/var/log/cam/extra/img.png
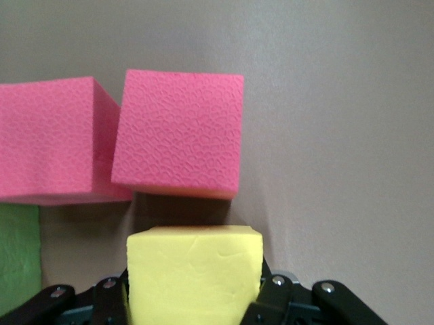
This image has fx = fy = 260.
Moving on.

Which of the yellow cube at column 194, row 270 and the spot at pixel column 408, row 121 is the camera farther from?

the spot at pixel column 408, row 121

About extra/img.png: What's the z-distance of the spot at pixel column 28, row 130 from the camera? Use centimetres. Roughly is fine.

13 cm

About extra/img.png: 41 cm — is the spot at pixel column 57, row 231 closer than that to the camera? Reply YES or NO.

YES

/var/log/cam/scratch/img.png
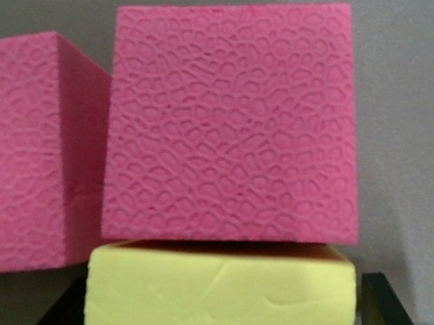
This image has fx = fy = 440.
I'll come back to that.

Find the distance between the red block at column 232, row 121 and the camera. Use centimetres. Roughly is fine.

11 cm

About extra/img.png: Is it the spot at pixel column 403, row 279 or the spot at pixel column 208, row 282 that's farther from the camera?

the spot at pixel column 403, row 279

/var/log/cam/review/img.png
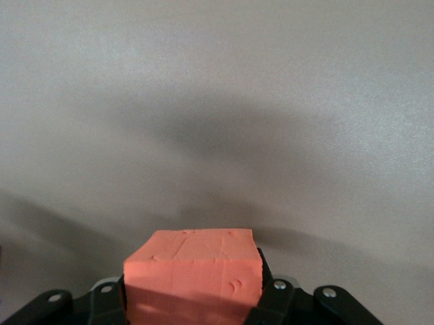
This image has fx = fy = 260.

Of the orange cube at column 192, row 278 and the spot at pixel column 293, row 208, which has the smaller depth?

the orange cube at column 192, row 278

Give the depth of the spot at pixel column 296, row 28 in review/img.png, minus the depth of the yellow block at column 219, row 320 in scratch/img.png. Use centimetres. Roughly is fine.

7 cm

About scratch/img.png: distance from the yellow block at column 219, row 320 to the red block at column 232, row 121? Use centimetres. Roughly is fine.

4 cm

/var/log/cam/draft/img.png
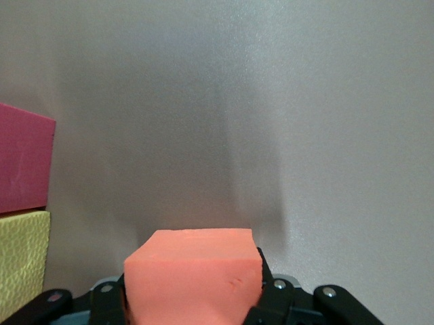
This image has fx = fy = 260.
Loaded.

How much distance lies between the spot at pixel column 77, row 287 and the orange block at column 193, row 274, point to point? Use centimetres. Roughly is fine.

12 cm

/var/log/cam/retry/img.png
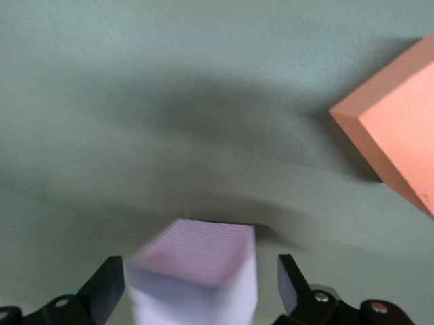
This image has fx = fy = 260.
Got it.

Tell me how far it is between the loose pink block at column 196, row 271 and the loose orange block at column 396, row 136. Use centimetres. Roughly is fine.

11 cm

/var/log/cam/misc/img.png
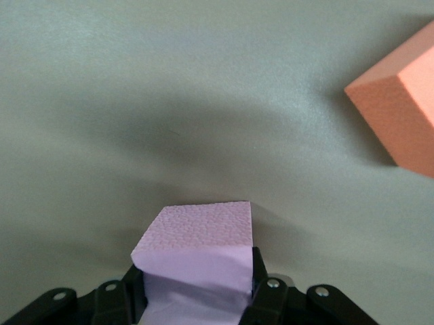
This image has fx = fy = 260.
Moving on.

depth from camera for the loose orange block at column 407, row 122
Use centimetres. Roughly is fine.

11 cm

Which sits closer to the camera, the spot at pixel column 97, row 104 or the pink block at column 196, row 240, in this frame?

the pink block at column 196, row 240

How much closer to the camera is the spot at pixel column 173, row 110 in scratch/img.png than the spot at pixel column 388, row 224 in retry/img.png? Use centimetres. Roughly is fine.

6 cm

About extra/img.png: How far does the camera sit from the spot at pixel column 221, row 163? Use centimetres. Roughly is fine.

12 cm

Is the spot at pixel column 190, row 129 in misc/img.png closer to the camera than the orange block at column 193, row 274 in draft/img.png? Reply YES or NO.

NO

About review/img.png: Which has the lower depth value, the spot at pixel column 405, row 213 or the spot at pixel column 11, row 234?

the spot at pixel column 405, row 213

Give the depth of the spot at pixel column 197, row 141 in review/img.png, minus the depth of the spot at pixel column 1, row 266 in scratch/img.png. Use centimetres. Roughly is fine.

10 cm

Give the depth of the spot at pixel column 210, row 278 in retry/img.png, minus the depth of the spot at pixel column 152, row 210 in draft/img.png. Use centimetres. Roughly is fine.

-4 cm

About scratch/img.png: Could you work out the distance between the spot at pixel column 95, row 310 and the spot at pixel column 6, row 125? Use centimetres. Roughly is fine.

5 cm

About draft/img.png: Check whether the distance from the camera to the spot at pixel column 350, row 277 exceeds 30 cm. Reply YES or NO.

NO

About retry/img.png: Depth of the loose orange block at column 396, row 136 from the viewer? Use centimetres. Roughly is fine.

10 cm

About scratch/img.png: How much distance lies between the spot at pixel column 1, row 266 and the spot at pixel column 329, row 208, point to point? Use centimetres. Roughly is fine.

8 cm

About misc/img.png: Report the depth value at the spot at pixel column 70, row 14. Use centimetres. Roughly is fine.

16 cm

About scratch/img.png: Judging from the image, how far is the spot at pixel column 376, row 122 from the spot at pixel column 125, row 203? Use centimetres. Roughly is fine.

10 cm

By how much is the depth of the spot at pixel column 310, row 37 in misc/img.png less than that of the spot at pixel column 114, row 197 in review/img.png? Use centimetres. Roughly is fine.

9 cm

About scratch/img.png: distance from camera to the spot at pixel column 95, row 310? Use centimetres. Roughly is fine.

11 cm

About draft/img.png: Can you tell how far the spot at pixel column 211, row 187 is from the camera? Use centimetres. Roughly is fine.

17 cm

